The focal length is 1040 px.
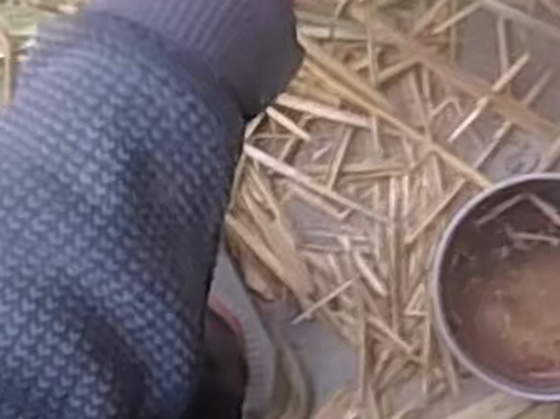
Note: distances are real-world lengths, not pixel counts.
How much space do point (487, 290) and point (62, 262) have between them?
1.725 feet

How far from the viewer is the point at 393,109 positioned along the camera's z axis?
0.82 m

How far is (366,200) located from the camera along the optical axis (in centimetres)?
83.1

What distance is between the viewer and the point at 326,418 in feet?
2.76

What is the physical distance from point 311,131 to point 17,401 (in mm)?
555

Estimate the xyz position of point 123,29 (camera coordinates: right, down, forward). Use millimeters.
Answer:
(-46, -54, 318)

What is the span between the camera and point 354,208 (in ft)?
2.74

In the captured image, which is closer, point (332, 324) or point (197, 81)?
point (197, 81)

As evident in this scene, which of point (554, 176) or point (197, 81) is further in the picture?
point (554, 176)

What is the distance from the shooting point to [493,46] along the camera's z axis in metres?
0.81

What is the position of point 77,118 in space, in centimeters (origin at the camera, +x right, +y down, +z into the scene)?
(-5.9, -2.7, 31.8)

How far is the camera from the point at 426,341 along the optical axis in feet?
2.68

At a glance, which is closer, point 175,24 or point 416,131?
point 175,24

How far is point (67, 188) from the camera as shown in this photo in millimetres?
312

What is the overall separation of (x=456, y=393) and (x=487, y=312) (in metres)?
0.07

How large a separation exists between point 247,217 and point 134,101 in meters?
0.53

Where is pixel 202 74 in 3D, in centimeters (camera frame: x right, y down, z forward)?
(-2.3, -4.1, 32.1)

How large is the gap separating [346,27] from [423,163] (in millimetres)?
122

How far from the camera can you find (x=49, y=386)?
31.4 cm

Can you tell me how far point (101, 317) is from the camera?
32.1cm

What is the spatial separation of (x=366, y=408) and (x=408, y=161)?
0.20 meters
